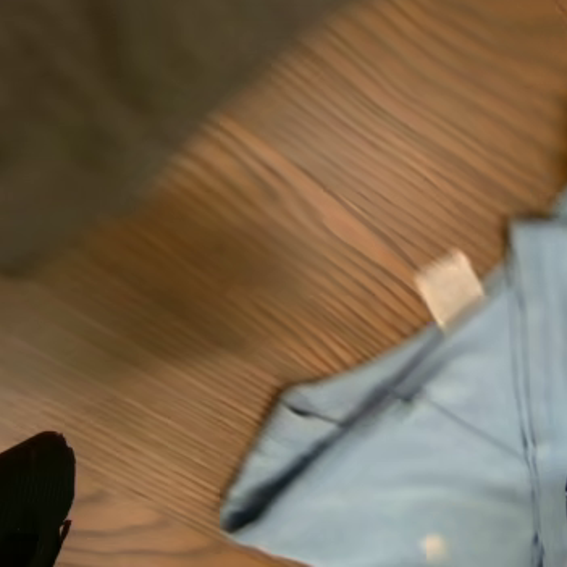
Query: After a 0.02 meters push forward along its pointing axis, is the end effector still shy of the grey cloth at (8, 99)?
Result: Yes.
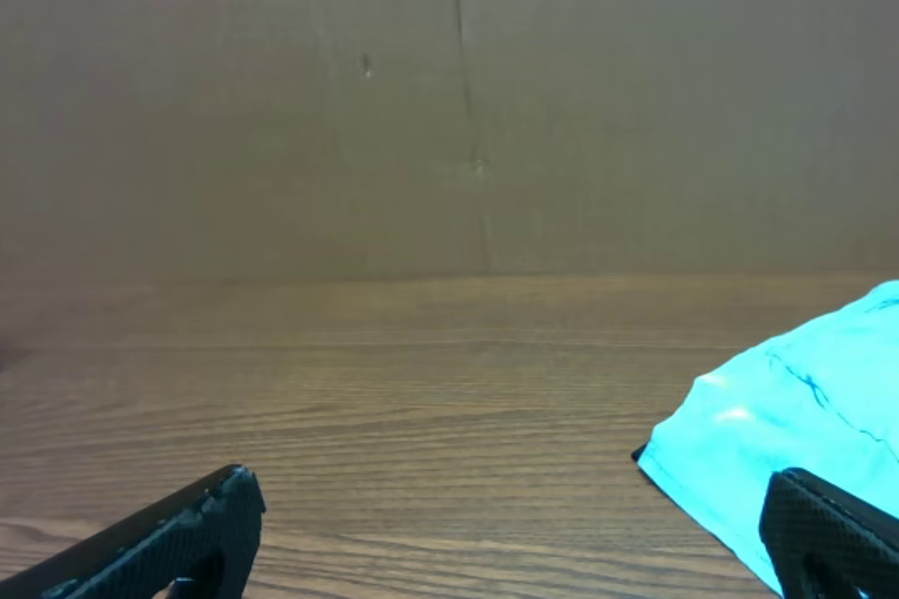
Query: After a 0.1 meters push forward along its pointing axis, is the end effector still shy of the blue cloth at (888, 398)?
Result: Yes.
